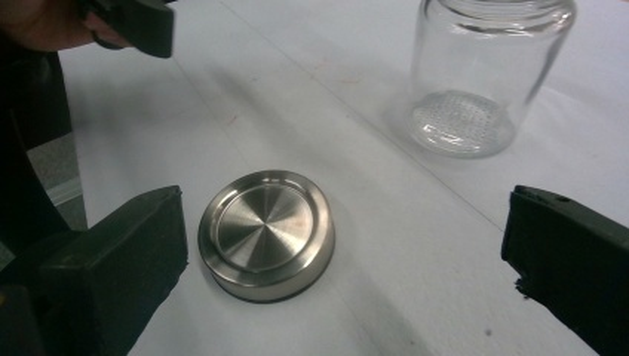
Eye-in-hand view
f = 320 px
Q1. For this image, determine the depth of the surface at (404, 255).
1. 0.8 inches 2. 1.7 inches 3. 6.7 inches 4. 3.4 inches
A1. 3

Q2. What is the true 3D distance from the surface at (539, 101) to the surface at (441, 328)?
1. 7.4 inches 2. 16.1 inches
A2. 1

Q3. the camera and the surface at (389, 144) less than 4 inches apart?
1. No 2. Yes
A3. 1

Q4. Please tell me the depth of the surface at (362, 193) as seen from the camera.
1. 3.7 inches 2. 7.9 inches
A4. 2

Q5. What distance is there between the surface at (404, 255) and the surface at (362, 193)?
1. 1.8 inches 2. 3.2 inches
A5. 1

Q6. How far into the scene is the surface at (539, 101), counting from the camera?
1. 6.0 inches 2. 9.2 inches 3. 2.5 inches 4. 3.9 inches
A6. 2

